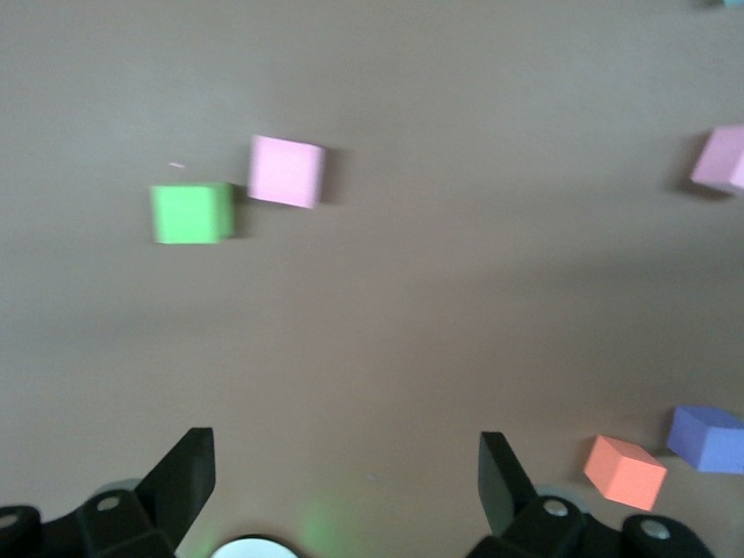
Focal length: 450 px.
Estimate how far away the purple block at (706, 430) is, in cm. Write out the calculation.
True size ≈ 8.6 cm
Endpoints: (704, 471), (708, 406)
Size in pixels = sqrt((708 - 704)^2 + (471 - 406)^2) = 65 px
Depth = focal length * true size / size in pixels = 450 * 8.6 / 65 = 59.5 cm
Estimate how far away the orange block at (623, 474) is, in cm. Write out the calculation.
True size ≈ 8.0 cm
Endpoints: (614, 500), (635, 444)
Size in pixels = sqrt((635 - 614)^2 + (500 - 444)^2) = 60 px
Depth = focal length * true size / size in pixels = 450 * 8.0 / 60 = 60.0 cm
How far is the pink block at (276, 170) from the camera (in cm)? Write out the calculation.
True size ≈ 7.1 cm
Endpoints: (251, 166), (320, 178)
Size in pixels = sqrt((320 - 251)^2 + (178 - 166)^2) = 70 px
Depth = focal length * true size / size in pixels = 450 * 7.1 / 70 = 45.6 cm
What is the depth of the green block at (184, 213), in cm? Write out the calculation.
True size ≈ 8.3 cm
Endpoints: (154, 213), (233, 213)
Size in pixels = 233 - 154 = 79 px
Depth = focal length * true size / size in pixels = 450 * 8.3 / 79 = 47.3 cm
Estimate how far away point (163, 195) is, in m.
0.47
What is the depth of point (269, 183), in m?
0.46
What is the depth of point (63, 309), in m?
0.56
